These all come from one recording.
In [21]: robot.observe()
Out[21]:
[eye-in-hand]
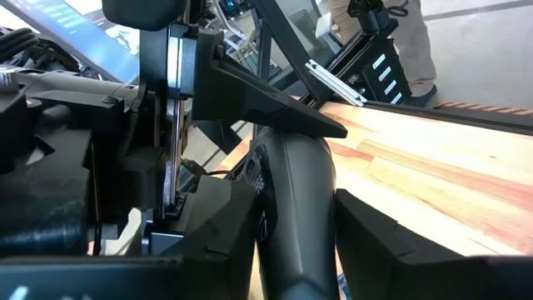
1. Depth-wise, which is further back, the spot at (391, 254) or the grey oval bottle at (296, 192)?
grey oval bottle at (296, 192)
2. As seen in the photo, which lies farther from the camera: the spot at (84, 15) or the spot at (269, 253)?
spot at (84, 15)
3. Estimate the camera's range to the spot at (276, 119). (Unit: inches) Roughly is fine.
5
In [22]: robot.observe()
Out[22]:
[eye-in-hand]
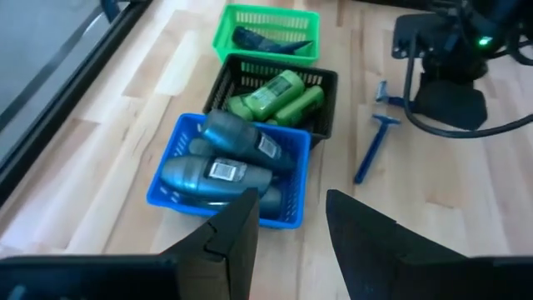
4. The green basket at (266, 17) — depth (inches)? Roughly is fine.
17
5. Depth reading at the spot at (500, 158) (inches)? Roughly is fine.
15
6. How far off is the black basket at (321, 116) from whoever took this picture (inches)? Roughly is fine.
15
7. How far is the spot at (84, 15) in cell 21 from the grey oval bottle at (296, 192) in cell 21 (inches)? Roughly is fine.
44
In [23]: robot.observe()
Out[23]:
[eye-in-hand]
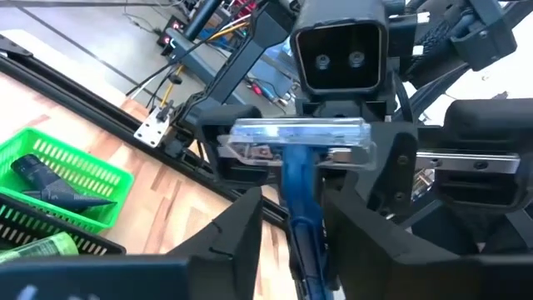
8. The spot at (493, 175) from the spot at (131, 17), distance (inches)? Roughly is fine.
171
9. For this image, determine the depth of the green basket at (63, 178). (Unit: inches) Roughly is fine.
15
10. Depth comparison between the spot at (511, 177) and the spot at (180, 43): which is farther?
spot at (180, 43)
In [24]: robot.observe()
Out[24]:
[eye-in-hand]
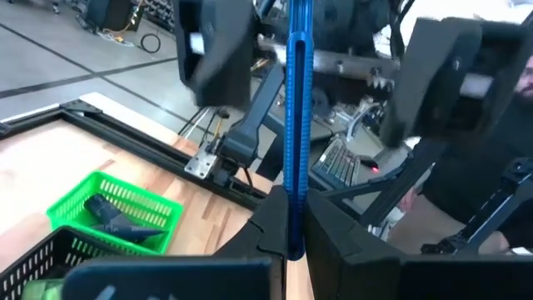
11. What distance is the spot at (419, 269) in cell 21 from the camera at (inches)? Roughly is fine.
2
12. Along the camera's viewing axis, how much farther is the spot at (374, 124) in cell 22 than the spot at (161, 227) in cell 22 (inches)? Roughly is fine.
3
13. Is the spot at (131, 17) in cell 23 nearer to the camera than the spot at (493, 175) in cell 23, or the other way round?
spot at (493, 175) in cell 23
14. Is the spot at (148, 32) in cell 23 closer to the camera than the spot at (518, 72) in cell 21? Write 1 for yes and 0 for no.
0
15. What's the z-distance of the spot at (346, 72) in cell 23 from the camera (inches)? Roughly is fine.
6
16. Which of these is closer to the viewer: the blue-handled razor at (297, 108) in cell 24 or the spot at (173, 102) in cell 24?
blue-handled razor at (297, 108) in cell 24
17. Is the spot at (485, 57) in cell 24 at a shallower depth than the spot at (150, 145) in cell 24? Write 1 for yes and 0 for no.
1
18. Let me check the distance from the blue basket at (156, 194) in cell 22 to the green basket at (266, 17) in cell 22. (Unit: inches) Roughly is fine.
13
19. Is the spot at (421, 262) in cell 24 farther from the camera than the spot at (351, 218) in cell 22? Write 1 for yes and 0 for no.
0
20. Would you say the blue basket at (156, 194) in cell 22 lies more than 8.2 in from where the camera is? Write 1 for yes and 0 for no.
1
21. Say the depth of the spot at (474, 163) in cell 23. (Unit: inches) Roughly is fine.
6
